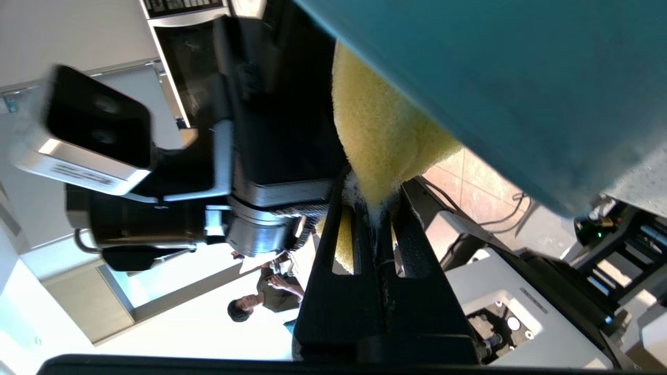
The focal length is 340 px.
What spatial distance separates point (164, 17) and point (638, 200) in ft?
4.58

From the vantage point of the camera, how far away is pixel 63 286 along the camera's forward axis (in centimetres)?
314.4

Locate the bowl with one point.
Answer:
[494, 77]

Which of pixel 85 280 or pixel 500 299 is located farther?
pixel 85 280

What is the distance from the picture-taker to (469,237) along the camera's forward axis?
0.52 metres

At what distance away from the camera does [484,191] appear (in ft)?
5.24

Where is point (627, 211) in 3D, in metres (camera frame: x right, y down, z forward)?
(0.770, 0.058, 0.874)

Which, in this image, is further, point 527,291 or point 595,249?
point 595,249

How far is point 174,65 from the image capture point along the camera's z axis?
133.8 cm

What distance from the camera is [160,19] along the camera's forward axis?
3.876 feet

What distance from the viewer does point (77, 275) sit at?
3163 millimetres

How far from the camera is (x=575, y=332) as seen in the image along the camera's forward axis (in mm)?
414

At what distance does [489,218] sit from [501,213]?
0.276 feet

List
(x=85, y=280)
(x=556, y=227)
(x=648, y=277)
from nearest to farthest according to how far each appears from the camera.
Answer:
(x=648, y=277)
(x=556, y=227)
(x=85, y=280)

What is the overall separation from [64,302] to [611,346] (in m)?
4.16

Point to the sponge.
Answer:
(380,130)

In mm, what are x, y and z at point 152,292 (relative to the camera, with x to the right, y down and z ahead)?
(-2134, 1207, 3890)

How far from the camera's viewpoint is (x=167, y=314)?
371.6 cm

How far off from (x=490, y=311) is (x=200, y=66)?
137.8 centimetres
